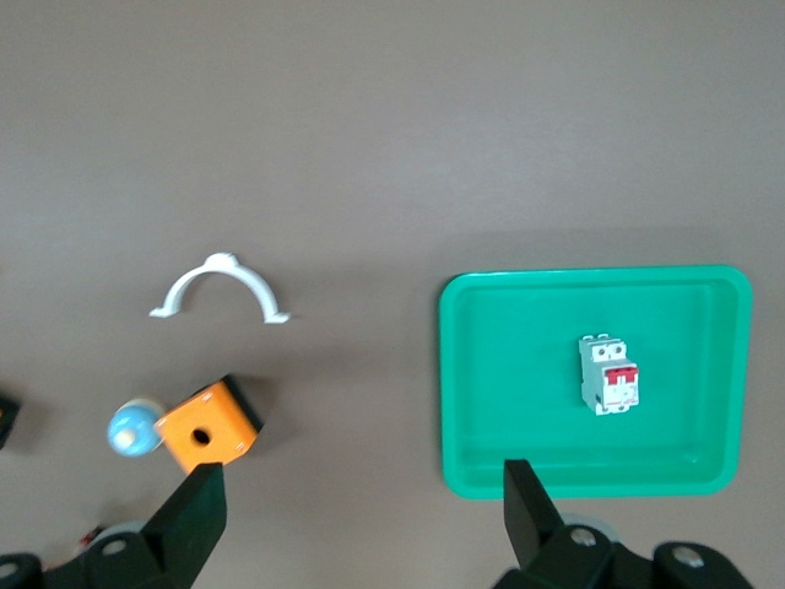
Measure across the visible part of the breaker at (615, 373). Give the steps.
Real size ≈ 5.9 cm
Edge pixels: (583, 375), (638, 372)
Apparent size = √((638 − 583)² + (375 − 372)²) = 55 px
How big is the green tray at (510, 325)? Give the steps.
Real size ≈ 33.1 cm
Edge pixels: (442, 387), (744, 378)
Apparent size = √((744 − 442)² + (387 − 378)²) = 302 px
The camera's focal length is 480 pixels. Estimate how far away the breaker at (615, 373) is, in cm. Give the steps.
Distance = focal length × real size ÷ apparent size = 480 × 5.9 ÷ 55 = 51.5 cm
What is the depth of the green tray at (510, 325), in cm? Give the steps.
Distance = focal length × real size ÷ apparent size = 480 × 33.1 ÷ 302 = 52.6 cm
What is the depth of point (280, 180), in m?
0.520
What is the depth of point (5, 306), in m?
0.552
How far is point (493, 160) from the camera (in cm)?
51.1
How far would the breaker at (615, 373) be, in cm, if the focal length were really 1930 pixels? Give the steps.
Distance = focal length × real size ÷ apparent size = 1930 × 5.9 ÷ 55 = 207.0 cm
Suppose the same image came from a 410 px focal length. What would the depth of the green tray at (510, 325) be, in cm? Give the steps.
Distance = focal length × real size ÷ apparent size = 410 × 33.1 ÷ 302 = 44.9 cm
